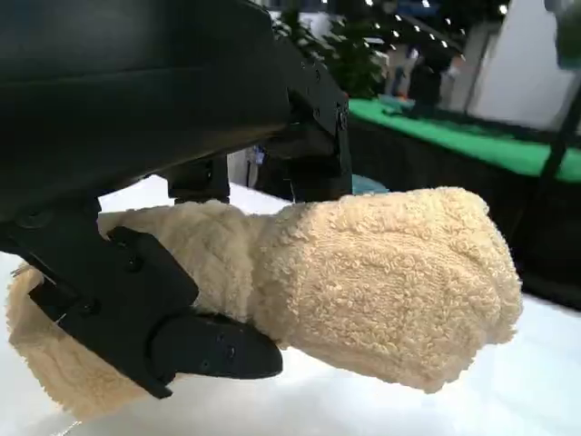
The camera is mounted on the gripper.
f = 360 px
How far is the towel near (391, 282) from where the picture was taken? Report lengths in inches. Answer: about 3.9 in
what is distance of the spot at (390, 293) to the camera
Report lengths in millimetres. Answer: about 99 mm
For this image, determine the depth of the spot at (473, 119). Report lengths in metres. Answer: about 1.010 m
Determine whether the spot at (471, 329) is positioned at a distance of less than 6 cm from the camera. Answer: nope
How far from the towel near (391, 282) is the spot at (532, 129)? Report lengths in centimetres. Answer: about 107.6 cm
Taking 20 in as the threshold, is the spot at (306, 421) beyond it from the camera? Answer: nope
